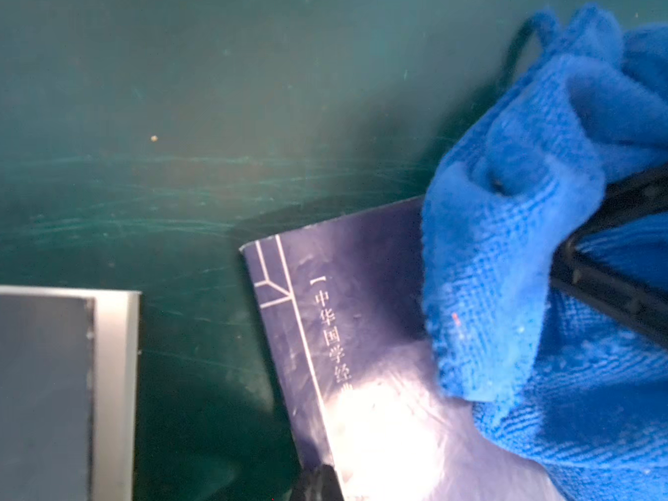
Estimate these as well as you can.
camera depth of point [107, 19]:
8.0 centimeters
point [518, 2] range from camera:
12.3 centimeters
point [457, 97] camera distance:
11.4 centimeters
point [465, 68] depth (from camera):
11.6 centimeters
